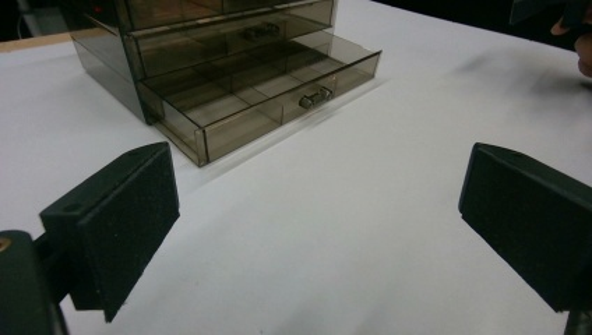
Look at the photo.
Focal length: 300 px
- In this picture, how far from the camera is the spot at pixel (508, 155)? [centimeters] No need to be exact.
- Around 8 cm.
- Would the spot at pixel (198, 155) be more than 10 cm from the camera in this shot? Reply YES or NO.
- YES.
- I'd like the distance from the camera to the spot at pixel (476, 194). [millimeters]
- Around 85 mm.
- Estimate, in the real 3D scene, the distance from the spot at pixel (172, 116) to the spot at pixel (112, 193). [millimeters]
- Around 165 mm.
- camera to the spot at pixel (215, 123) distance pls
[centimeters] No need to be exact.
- Around 20 cm.
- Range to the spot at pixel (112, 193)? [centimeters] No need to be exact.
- Around 6 cm.
